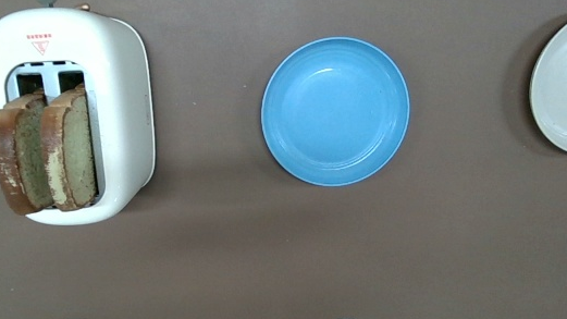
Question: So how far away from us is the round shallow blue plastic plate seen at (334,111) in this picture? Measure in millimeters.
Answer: I'd estimate 577 millimeters.

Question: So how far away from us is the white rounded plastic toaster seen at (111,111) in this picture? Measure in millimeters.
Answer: I'd estimate 423 millimeters.

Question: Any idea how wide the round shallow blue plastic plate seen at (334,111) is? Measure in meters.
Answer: Best guess: 0.199 meters.

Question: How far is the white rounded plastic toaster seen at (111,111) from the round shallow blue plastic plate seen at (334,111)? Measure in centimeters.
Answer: It's about 30.1 centimeters.

